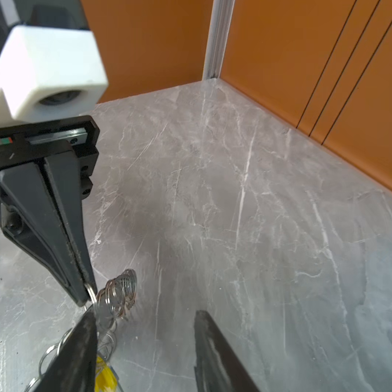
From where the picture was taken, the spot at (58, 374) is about 61 mm away.
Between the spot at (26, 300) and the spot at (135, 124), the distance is 417 mm.
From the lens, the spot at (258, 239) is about 412 mm away.
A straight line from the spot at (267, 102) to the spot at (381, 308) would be 518 mm long.
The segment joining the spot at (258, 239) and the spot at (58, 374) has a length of 373 mm.
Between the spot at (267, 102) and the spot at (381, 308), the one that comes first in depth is the spot at (381, 308).
